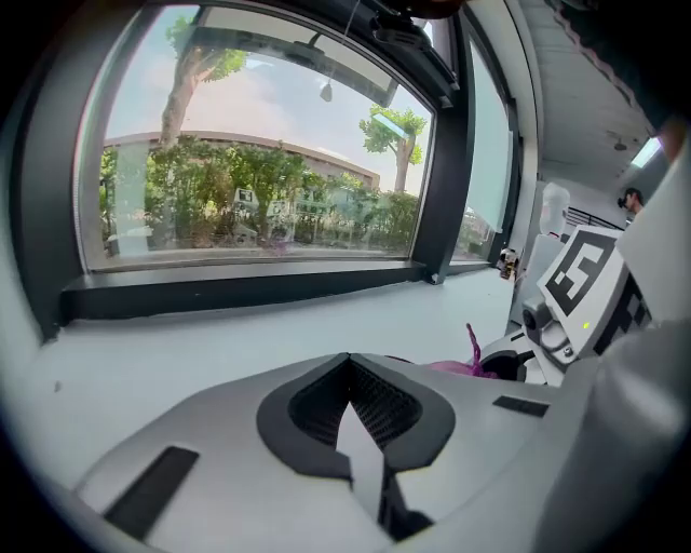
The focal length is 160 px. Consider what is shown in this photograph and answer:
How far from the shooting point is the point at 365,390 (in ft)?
0.270

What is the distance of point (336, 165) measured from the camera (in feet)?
1.059

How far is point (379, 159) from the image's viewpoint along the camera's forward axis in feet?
1.217

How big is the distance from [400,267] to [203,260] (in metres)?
0.455

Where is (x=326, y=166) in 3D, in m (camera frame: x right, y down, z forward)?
(-0.044, -0.237, 0.313)

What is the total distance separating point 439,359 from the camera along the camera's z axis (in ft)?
0.701

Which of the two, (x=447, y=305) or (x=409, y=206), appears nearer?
(x=447, y=305)

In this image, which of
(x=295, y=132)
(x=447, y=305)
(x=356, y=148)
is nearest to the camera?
(x=295, y=132)

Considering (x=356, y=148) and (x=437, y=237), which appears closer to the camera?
(x=356, y=148)

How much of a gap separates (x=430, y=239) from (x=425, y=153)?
0.979 feet

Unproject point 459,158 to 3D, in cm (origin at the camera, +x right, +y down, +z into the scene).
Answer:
(34.2, -36.0, 37.3)

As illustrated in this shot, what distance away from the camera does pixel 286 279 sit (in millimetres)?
263

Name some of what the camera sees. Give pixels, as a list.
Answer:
- cloth [466, 367]

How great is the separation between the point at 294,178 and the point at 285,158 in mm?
44

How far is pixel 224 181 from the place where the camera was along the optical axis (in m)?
0.225

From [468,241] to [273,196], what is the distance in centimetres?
111.1

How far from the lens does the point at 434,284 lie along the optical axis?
0.496m

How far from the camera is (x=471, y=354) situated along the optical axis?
0.741 feet
